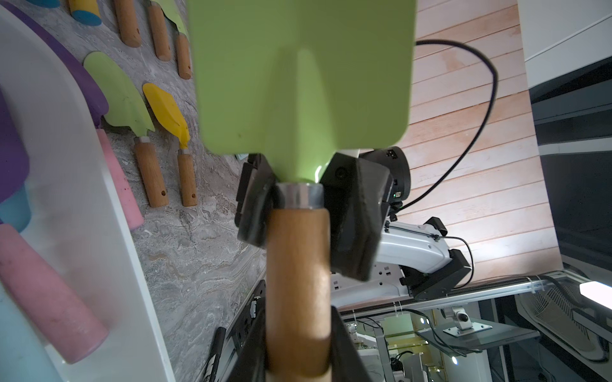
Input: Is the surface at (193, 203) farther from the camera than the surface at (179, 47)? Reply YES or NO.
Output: NO
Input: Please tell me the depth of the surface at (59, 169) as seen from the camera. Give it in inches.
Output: 6.3 inches
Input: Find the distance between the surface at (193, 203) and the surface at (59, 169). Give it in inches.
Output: 7.5 inches
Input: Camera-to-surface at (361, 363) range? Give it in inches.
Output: 2.5 inches
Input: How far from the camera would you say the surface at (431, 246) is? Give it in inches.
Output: 13.6 inches
